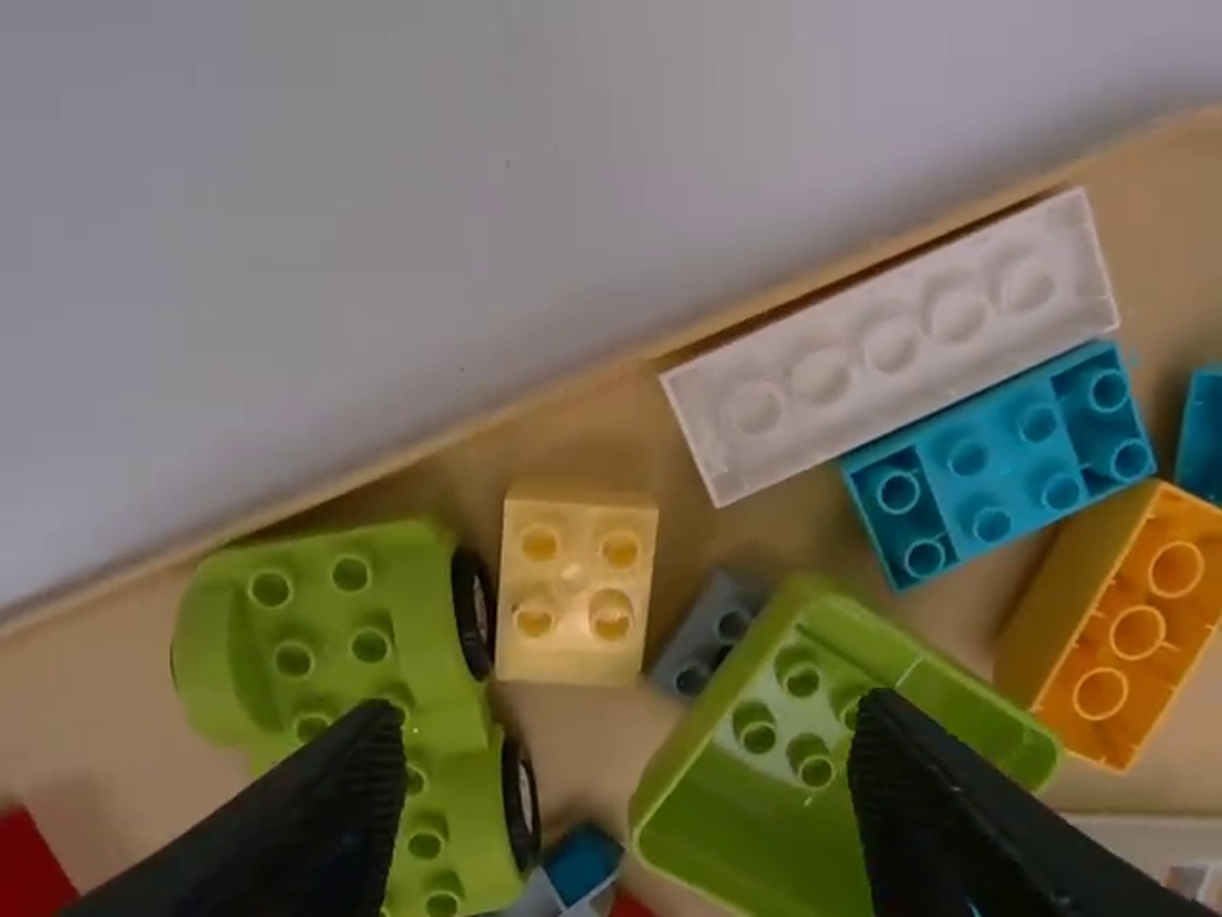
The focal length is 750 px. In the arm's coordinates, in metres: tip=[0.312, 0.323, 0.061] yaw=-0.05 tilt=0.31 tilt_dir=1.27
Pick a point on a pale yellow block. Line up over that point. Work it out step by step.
Pale yellow block: at (579, 545)
Spot straight below the gripper: (606, 577)
Gap right in the image ≈ -0.005 m
Gap up in the image ≈ 0.007 m
Image right, in the arm's axes = (cos(yaw), sin(yaw)) = (cos(-0.05), sin(-0.05)) = (0.999, -0.050)
Image up, in the arm's axes = (-sin(yaw), cos(yaw)) = (0.050, 0.999)
Move = gap right × image right + gap up × image up = -0.005 × (0.999, -0.050) + 0.007 × (0.050, 0.999) = (-0.005, 0.007) m
New position = tip + move = (0.312, 0.323) + (-0.005, 0.007) = (0.307, 0.330) m
Distance to move = √((-0.005)² + 0.007²) = 0.009 m
Lined up before moving (within 0.02 m)? 0.009 < 0.02, so yes
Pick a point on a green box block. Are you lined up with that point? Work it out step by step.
Green box block: at (739, 810)
Spot straight below the gripper: (606, 577)
Gap right in the image ≈ 0.027 m
Gap up in the image ≈ -0.049 m
Image right, in the arm's axes = (cos(yaw), sin(yaw)) = (cos(-0.05), sin(-0.05)) = (0.999, -0.050)
Image up, in the arm's axes = (-sin(yaw), cos(yaw)) = (0.050, 0.999)
Move = gap right × image right + gap up × image up = 0.027 × (0.999, -0.050) + (-0.049) × (0.050, 0.999) = (0.025, -0.050) m
New position = tip + move = (0.312, 0.323) + (0.025, -0.050) = (0.337, 0.273) m
Distance to move = √(0.025² + (-0.050)²) = 0.056 m
Lined up (within 0.02 m)? 0.056 ≥ 0.02, so no
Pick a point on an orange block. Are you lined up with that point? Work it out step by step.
Orange block: at (1114, 621)
Spot straight below the gripper: (606, 577)
Gap right in the image ≈ 0.114 m
Gap up in the image ≈ -0.013 m
Image right, in the arm's axes = (cos(yaw), sin(yaw)) = (cos(-0.05), sin(-0.05)) = (0.999, -0.050)
Image up, in the arm's axes = (-sin(yaw), cos(yaw)) = (0.050, 0.999)
Move = gap right × image right + gap up × image up = 0.114 × (0.999, -0.050) + (-0.013) × (0.050, 0.999) = (0.113, -0.019) m
New position = tip + move = (0.312, 0.323) + (0.113, -0.019) = (0.425, 0.304) m
Distance to move = √(0.113² + (-0.019)²) = 0.115 m
Lined up (within 0.02 m)? 0.115 ≥ 0.02, so no
